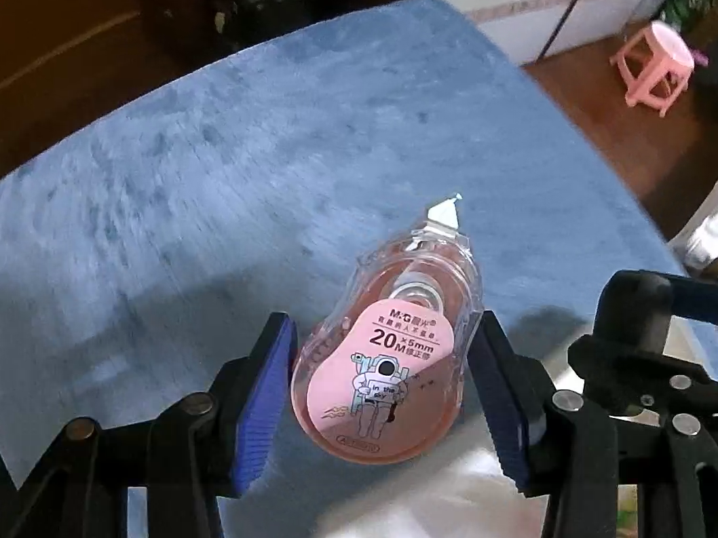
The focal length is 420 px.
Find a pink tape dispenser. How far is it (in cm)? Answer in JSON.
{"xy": [379, 376], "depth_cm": 10.1}
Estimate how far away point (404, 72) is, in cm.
41.9
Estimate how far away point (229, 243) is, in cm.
31.5
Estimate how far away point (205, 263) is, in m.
0.305
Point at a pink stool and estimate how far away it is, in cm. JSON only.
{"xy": [669, 63], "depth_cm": 126.4}
